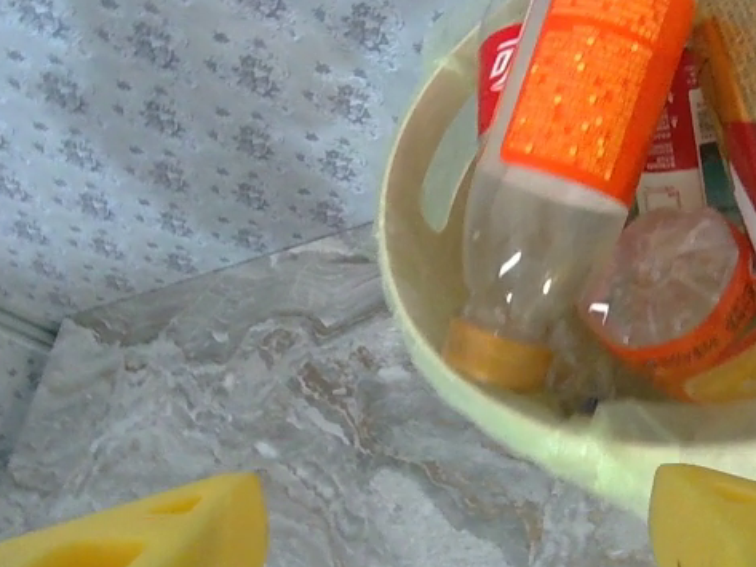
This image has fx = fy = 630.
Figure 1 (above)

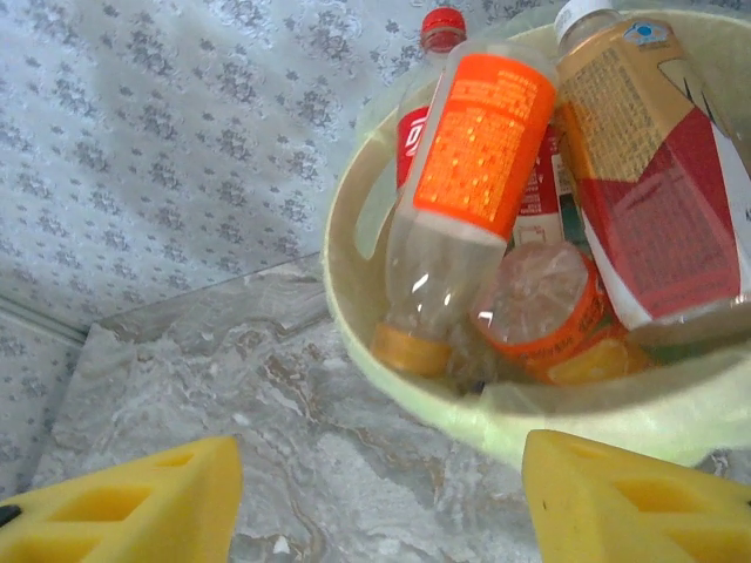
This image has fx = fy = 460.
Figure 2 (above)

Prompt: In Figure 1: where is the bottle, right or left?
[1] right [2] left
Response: [1]

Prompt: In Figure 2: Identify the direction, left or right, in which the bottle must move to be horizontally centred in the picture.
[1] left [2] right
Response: [1]

